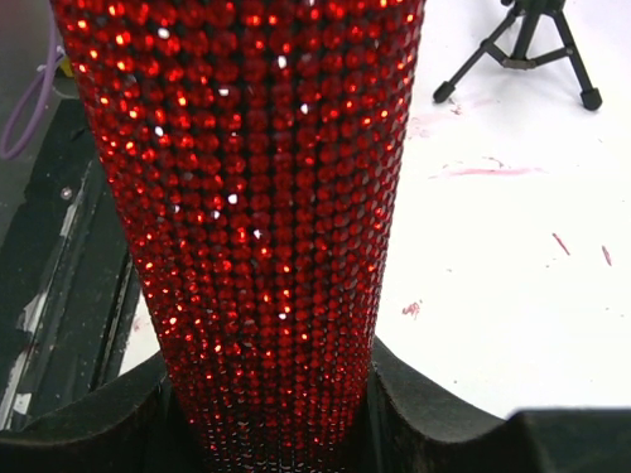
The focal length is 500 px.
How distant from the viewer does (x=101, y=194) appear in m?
0.487

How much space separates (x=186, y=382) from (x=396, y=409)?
3.6 centimetres

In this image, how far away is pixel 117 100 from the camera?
5.6cm

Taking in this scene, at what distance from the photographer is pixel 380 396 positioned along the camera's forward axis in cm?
9.3

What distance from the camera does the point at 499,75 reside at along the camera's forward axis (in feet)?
1.781

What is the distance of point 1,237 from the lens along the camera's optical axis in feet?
1.518

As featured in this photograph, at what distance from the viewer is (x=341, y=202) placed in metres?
0.064

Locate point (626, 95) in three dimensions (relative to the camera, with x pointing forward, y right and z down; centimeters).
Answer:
(51.6, 31.5, -14.3)

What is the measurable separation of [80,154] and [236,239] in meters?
0.516

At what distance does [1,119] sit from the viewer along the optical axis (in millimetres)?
550

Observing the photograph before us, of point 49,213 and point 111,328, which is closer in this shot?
point 111,328

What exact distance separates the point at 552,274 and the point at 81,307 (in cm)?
40.2

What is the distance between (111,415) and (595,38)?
2.114ft

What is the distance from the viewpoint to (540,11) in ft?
1.535

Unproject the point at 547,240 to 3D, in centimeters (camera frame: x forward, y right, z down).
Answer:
(43.2, 19.9, 0.4)

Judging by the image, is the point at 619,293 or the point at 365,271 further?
the point at 619,293

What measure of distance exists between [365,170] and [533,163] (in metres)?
0.463

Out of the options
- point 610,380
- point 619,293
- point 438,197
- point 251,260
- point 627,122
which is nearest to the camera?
point 251,260

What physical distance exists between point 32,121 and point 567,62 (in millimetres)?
565

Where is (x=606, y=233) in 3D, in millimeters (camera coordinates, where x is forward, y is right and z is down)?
(433, 251, -2)

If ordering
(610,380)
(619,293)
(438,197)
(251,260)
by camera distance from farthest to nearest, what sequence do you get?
(438,197), (619,293), (610,380), (251,260)

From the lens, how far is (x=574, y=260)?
42.1cm

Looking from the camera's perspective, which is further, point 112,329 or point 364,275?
point 112,329
